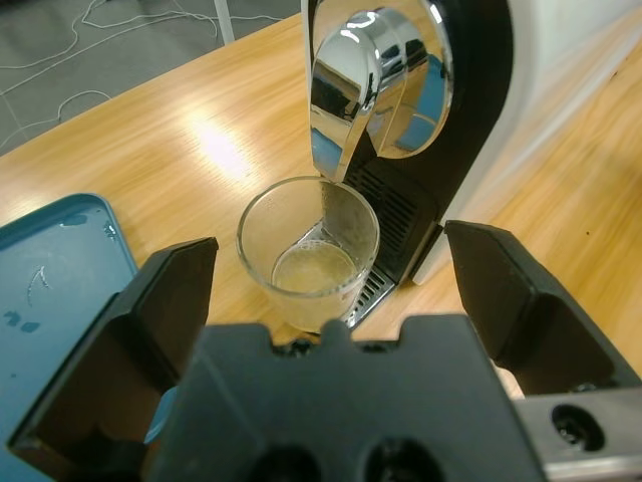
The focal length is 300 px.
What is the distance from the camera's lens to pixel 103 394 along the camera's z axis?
0.066 metres

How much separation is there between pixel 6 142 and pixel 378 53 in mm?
2087

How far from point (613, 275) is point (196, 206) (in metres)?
0.389

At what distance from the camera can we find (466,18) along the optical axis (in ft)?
0.276

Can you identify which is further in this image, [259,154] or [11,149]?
[11,149]

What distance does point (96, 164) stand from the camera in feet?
1.028

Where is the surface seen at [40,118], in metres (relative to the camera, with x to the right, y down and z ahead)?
(-1.435, -0.706, 1.445)

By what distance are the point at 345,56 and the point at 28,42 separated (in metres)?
2.887

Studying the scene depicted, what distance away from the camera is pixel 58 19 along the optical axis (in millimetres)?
1914

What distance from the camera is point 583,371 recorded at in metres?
0.064

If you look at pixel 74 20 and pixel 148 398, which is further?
pixel 74 20

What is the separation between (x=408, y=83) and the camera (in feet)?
0.325

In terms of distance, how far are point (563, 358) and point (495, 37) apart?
8.7 cm

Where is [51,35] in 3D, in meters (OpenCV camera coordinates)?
(-1.776, -1.445, 1.816)

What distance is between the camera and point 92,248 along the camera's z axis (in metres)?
0.263

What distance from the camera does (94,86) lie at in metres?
1.559

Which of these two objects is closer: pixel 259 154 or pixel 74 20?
pixel 259 154

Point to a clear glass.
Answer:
[308,251]
